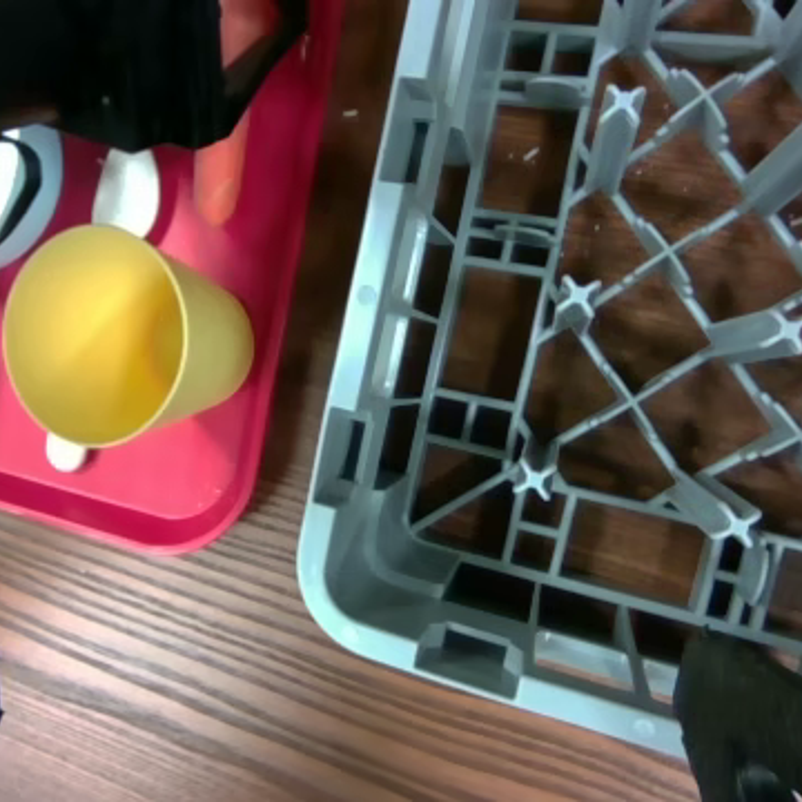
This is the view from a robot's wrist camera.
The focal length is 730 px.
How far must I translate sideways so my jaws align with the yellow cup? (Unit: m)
Left 0.090 m
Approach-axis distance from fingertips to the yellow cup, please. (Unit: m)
About 0.219 m
